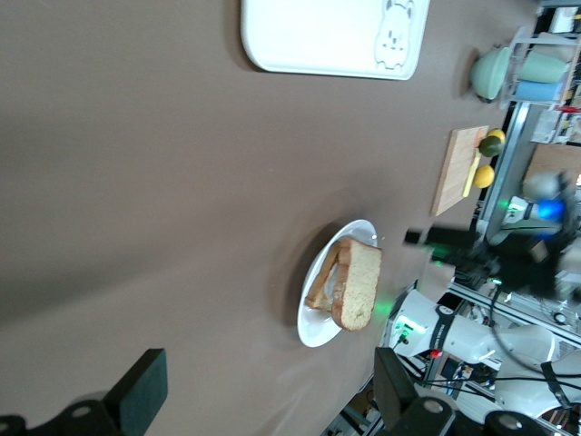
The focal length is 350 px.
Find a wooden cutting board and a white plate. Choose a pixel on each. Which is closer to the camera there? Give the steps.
Wooden cutting board: at (465, 140), depth ≈ 95.3 cm
White plate: at (318, 327), depth ≈ 58.4 cm
Comparison: 58.4 < 95.3
Closer: white plate
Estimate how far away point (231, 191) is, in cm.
36.4
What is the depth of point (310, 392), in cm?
71.4
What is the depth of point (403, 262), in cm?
92.6
